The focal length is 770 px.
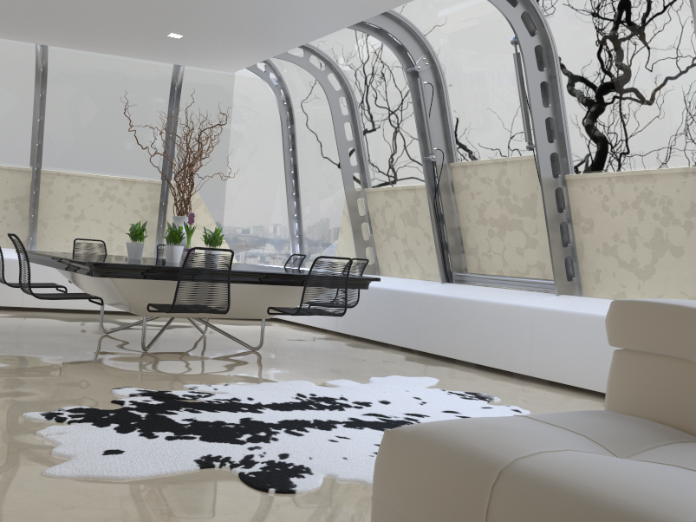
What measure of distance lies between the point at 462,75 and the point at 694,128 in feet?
8.10

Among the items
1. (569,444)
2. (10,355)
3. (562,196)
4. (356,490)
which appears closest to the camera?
(569,444)

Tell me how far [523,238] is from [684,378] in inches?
183

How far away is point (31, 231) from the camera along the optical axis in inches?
381

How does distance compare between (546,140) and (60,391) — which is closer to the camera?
(60,391)

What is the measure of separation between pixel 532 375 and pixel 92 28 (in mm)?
5111

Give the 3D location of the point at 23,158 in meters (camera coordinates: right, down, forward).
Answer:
(-3.94, -1.25, 9.46)

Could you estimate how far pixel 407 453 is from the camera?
2.02 meters

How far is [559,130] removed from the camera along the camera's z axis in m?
6.34

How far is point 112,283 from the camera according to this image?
5988mm

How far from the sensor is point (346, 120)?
8843 mm

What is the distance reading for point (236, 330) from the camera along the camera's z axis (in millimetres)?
8781

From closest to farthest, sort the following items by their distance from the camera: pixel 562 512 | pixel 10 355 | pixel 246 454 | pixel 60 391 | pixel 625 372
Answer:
pixel 562 512
pixel 625 372
pixel 246 454
pixel 60 391
pixel 10 355

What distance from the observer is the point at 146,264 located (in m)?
5.85

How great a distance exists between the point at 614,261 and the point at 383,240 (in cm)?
326

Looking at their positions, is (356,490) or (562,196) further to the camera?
(562,196)

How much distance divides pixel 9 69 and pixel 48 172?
128 centimetres

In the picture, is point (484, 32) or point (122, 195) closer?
point (484, 32)

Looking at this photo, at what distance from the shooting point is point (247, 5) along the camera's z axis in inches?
245

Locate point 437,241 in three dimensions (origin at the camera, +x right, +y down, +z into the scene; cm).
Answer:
(89, -20, 767)

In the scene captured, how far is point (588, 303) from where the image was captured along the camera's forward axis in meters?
6.04

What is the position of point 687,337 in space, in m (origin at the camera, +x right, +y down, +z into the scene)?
(1.04, 0.24, 2.34)

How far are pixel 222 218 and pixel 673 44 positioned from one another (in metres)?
6.50
